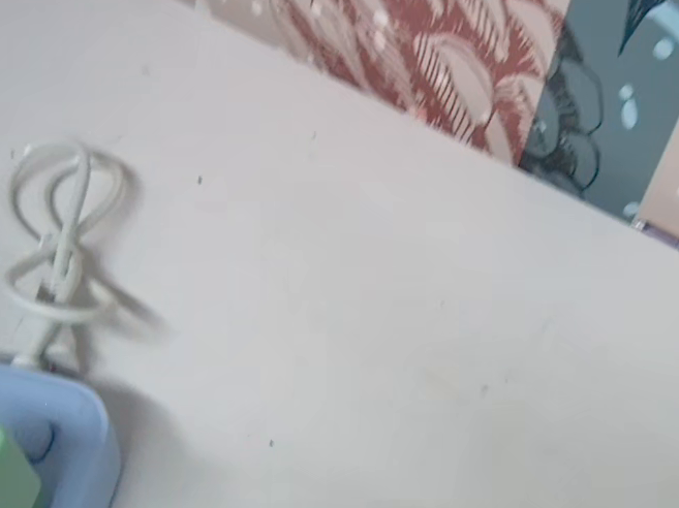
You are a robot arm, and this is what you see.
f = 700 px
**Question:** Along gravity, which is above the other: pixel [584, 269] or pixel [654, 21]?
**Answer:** pixel [654, 21]

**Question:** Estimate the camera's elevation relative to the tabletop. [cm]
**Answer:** 26.5 cm

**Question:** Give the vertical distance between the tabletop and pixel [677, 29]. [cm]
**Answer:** 9.9 cm

